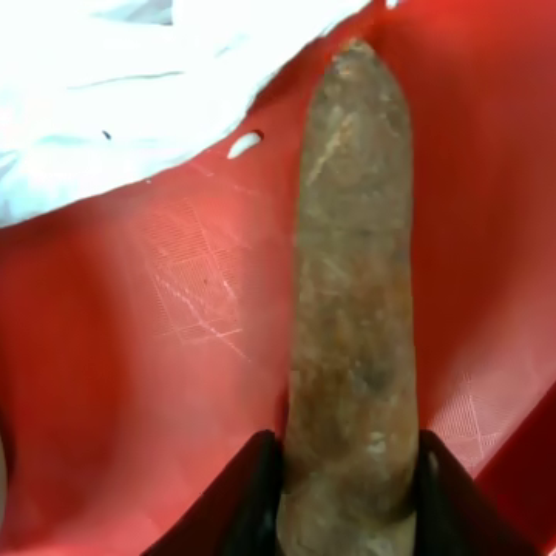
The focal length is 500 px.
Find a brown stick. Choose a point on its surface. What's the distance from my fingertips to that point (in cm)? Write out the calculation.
Where the fingertips would meet: pixel (344, 456), depth ≈ 9.5 cm
Brown stick: pixel (351, 440), depth ≈ 7.2 cm
Ahead = object depth - fingertip depth = 7.2 - 9.5 = -2.3 cm
Right of the fingertips ≈ 0.1 cm
Down from the fingertips ≈ -1.0 cm
Total distance = √(ahead² + right² + down²) = √((-2.3)² + 0.1² + (-1.0)²) = 2.5 cm
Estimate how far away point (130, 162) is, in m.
0.08
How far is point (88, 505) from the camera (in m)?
0.11
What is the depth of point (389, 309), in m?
0.07
